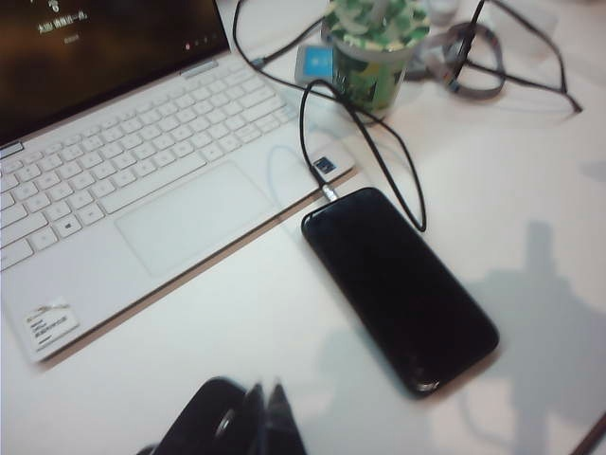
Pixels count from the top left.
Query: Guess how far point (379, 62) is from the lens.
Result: Approx. 0.365 m
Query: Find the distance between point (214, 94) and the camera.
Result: Approx. 0.441 m
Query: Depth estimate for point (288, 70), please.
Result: Approx. 0.478 m
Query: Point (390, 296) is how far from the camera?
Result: Approx. 0.321 m
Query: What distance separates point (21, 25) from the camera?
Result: Approx. 0.361 m
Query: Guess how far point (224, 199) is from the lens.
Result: Approx. 0.369 m
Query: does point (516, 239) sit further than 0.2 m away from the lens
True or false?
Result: True
